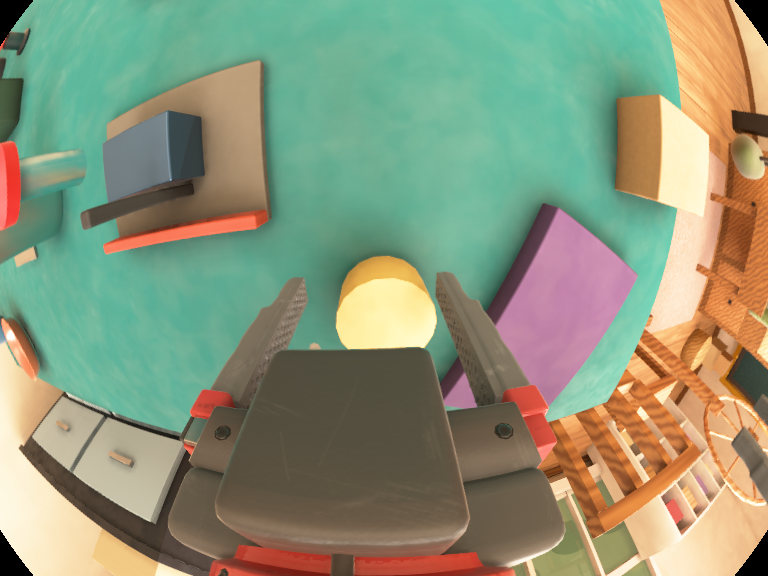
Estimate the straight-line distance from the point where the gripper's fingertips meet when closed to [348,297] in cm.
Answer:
1.8

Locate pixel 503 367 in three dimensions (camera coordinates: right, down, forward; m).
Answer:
(0.041, 0.027, 0.086)

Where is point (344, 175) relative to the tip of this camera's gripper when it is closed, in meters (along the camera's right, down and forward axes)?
(-0.021, -0.083, 0.021)

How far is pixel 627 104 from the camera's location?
14.4 cm

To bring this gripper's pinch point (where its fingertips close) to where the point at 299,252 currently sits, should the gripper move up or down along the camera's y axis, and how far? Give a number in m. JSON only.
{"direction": "up", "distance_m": 0.028}

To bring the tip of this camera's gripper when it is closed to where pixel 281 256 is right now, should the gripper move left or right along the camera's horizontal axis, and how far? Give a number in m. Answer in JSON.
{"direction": "left", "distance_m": 0.076}

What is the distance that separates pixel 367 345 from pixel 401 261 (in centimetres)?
6.9

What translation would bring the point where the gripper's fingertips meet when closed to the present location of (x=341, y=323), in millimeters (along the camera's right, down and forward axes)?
(-21, 25, 15)

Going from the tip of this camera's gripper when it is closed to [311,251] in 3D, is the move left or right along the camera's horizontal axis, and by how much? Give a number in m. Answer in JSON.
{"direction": "left", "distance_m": 0.050}

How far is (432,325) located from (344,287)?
2.74 inches

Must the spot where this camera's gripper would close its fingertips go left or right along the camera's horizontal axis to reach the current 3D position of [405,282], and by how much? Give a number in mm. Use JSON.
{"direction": "right", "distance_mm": 22}

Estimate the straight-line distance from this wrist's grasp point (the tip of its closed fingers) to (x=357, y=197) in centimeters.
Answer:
7.4

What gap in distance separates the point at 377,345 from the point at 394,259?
67 mm

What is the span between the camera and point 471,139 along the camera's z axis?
181 mm

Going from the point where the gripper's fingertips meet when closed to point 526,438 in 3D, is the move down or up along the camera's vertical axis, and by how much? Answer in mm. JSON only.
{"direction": "down", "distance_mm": 35}

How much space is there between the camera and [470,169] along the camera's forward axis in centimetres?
19.2

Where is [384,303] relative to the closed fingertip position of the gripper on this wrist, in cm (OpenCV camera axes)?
(0.9, 1.1, 0.6)

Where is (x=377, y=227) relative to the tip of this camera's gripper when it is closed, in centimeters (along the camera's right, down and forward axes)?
(0.3, -4.6, 4.0)

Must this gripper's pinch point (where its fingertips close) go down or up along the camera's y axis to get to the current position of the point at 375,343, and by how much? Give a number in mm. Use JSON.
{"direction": "down", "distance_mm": 39}

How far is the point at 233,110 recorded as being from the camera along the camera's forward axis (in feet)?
0.50
